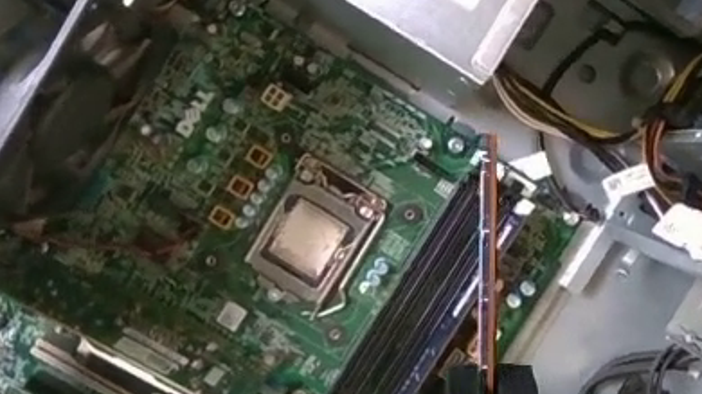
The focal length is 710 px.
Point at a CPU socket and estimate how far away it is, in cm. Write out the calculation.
Position in the image: (314, 240)
Edges: (286, 292), (348, 179)
Size in pixels = sqrt((348 - 286)^2 + (292 - 179)^2) = 129 px
Physical size: about 6.8 cm
Depth = focal length * physical size / size in pixels = 710 * 6.8 / 129 = 37.4 cm
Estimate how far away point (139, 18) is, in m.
0.264
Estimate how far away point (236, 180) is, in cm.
36.5
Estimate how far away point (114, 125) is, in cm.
30.7
